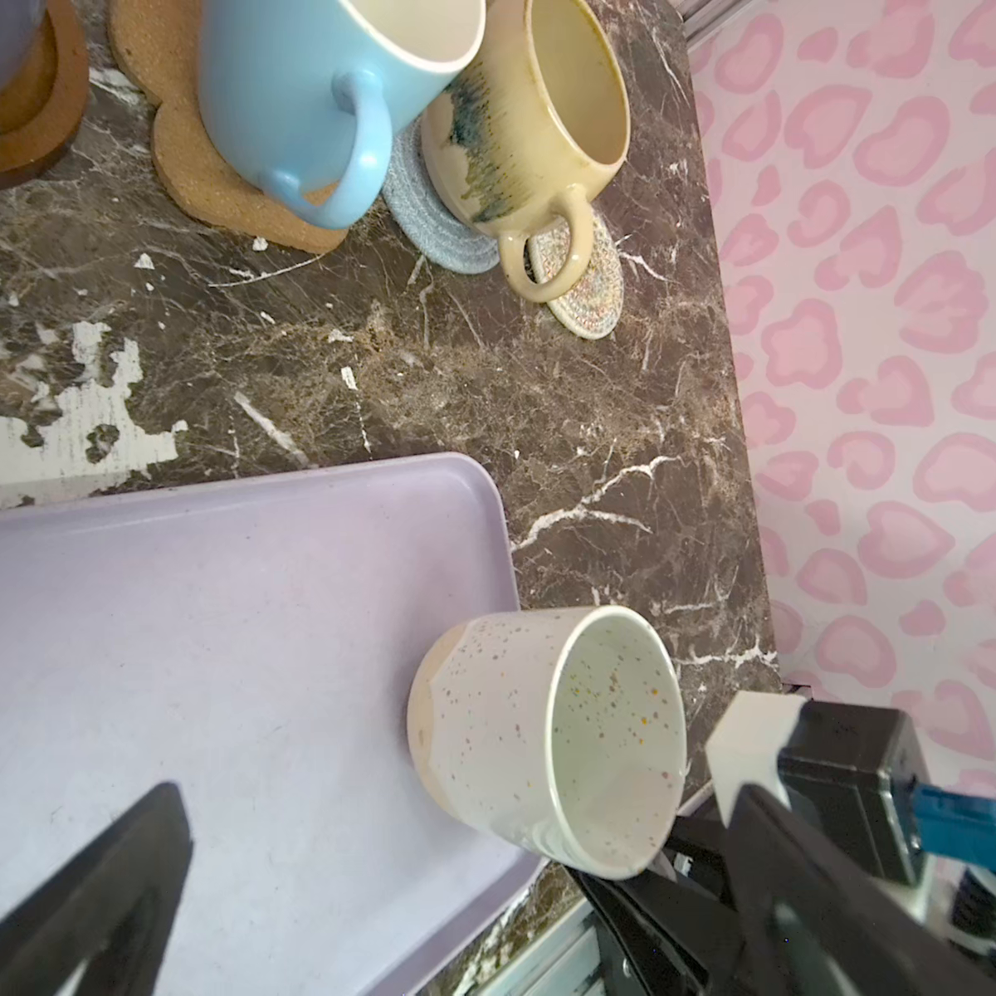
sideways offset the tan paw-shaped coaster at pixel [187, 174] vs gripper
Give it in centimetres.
left 10.6

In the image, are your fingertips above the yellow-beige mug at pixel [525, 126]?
no

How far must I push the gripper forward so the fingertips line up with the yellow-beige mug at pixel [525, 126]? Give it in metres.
0.238

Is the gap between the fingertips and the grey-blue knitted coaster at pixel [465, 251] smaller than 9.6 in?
no

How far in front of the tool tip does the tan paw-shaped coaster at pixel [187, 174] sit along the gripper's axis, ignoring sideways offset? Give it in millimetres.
202

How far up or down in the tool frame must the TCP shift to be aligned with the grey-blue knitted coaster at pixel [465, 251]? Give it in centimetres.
up 6.1

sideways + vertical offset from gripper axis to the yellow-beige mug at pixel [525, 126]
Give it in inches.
right 1.5, then up 4.5

